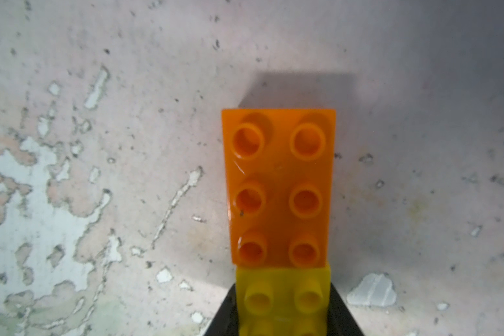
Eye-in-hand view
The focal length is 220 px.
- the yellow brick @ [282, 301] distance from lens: 7.5 centimeters.
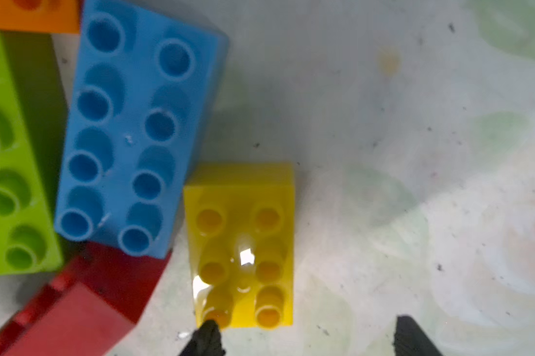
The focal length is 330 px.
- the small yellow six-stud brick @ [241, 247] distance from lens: 10.2 centimeters.
